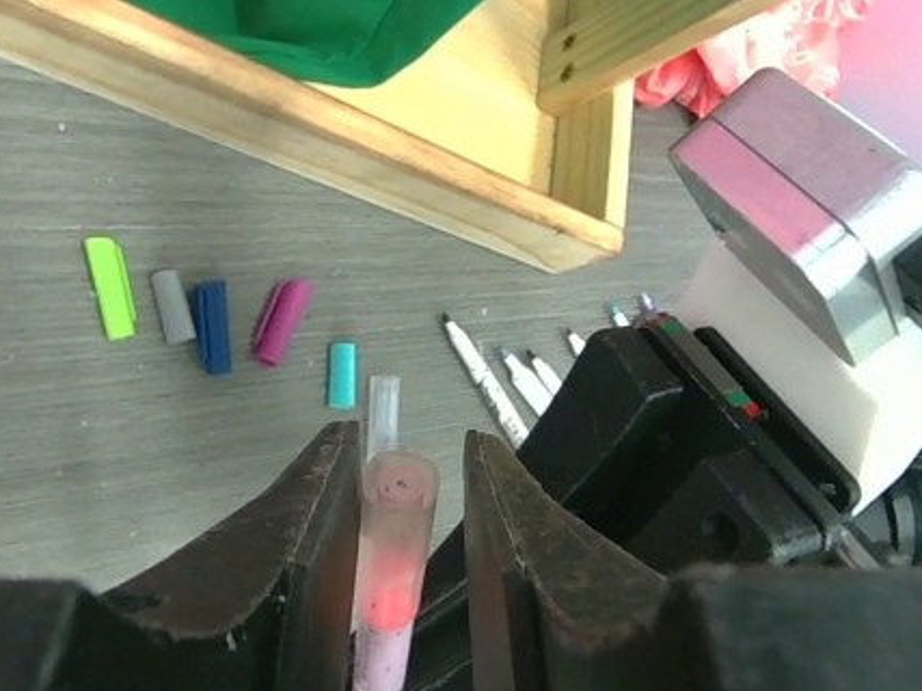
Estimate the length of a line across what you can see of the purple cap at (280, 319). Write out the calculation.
True size ≈ 4.2 cm
Edges: (261, 362), (299, 279)
Size in the image = √((299 − 261)² + (362 − 279)²) = 91 px
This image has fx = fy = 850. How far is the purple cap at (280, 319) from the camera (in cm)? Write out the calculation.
Distance from the camera = focal length × true size / size in the image = 850 × 4.2 / 91 = 39.2 cm
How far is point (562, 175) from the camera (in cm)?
49.2
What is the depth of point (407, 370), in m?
0.432
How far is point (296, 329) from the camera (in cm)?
39.7
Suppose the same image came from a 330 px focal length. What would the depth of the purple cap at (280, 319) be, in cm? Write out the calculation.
Distance from the camera = focal length × true size / size in the image = 330 × 4.2 / 91 = 15.2 cm
